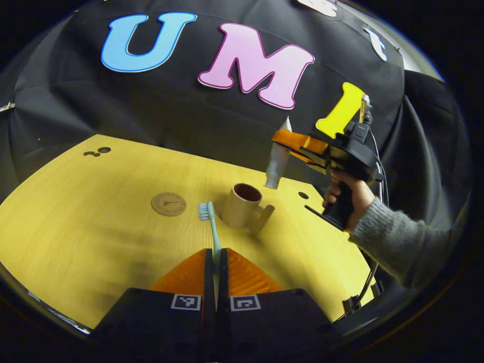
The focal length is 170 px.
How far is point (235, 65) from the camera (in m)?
0.445
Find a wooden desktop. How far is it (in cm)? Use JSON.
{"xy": [82, 226], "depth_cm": 26.1}
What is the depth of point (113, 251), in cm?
24.9
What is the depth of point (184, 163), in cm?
63.5
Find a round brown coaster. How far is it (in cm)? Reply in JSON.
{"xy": [169, 203], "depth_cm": 42.3}
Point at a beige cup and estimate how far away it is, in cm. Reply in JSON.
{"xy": [242, 205], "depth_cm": 37.6}
